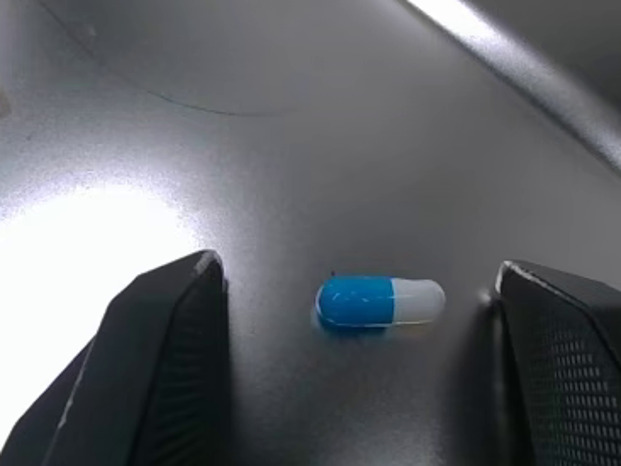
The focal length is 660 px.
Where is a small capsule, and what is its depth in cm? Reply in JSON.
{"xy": [353, 302], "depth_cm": 9.9}
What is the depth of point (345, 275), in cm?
10.6
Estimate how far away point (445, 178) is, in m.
0.115
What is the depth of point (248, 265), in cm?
10.6
